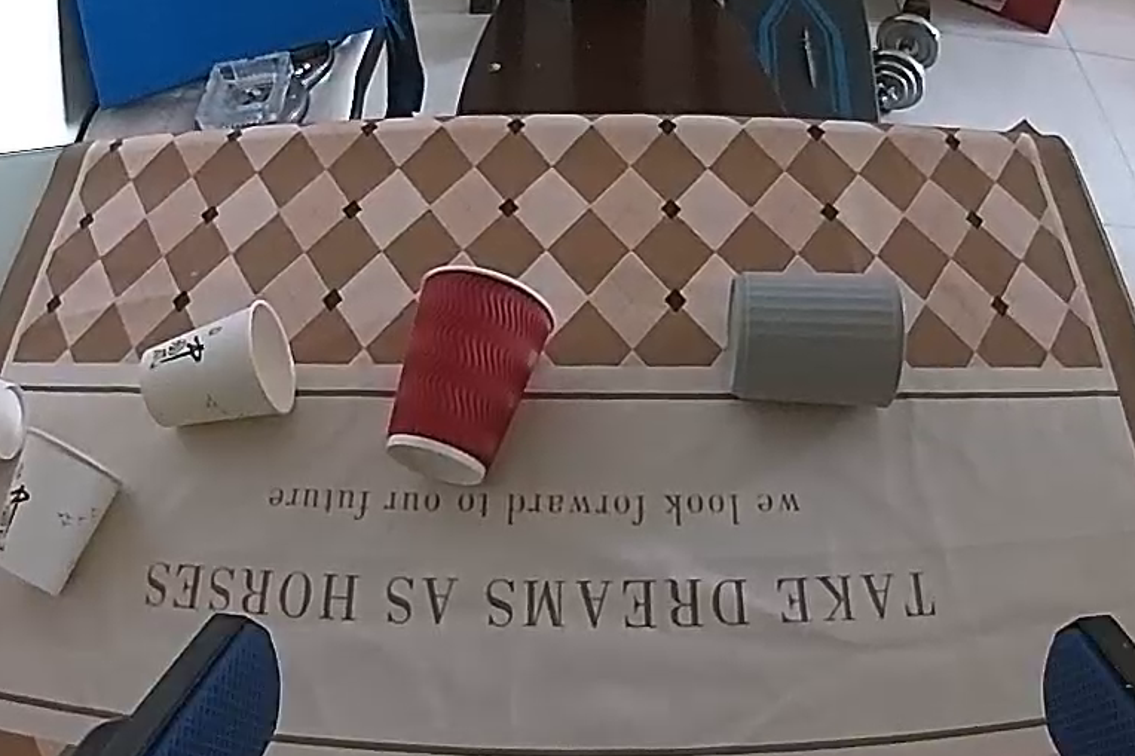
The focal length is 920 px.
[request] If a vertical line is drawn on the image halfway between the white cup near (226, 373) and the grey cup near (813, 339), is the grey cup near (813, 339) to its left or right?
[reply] right
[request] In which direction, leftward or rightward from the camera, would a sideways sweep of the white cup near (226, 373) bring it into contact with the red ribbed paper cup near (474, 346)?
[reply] rightward
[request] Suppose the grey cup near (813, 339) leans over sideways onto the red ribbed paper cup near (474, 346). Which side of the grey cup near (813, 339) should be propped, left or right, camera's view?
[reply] left
